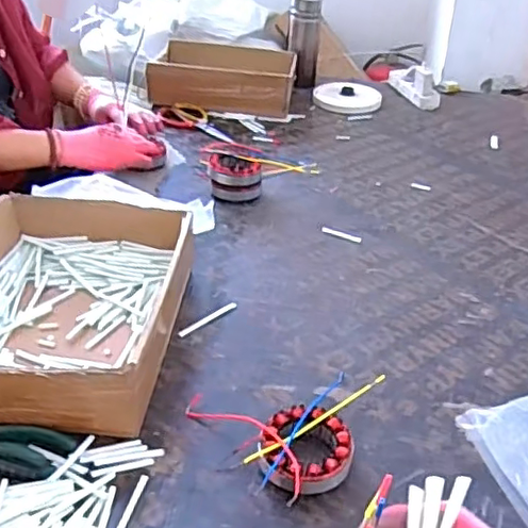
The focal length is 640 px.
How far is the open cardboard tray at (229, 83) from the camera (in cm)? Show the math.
Opposite edges: (145, 70), (293, 84)
True size: about 33.5 cm
Size in the image = sqrt((293 - 145)^2 + (84 - 70)^2) = 149 px
Depth = focal length * true size / size in the image = 640 * 33.5 / 149 = 143.9 cm
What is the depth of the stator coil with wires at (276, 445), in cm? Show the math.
Opposite edges: (384, 374), (288, 504)
True size: about 16.2 cm
Size in the image = sqrt((384 - 288)^2 + (504 - 374)^2) = 162 px
Depth = focal length * true size / size in the image = 640 * 16.2 / 162 = 64.0 cm
